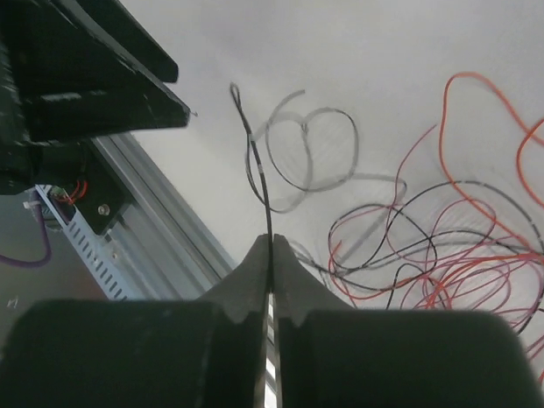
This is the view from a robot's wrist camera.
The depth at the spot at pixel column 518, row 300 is 26.9 centimeters.
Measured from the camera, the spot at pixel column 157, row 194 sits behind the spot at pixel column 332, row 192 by 7.4 centimeters.
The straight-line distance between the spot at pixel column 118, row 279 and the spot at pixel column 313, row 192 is 26.9 centimeters.
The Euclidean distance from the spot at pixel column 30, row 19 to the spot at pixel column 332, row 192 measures 25.1 centimeters.
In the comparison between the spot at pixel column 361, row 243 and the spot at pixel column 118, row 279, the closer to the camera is the spot at pixel column 361, row 243.
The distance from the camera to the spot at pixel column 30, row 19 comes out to 13.2 centimeters.
